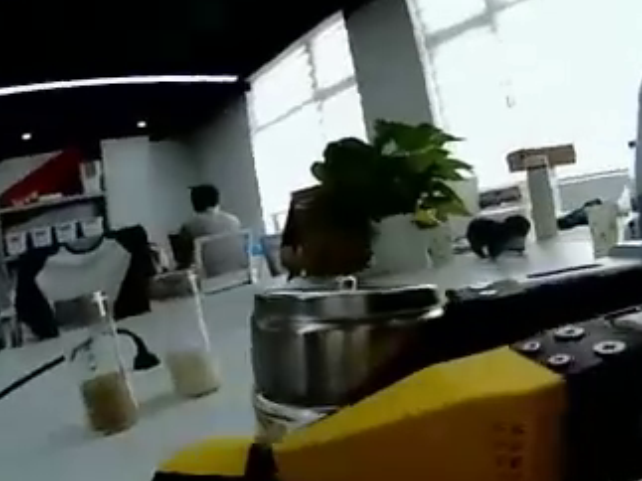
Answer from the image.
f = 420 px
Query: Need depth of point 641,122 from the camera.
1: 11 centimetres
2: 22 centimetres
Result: 1
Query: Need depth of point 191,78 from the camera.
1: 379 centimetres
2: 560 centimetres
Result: 1
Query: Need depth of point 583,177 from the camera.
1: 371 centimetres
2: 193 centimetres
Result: 2
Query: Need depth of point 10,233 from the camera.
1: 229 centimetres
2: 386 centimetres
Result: 2
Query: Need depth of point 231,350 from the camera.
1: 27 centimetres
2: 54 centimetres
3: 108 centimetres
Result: 2
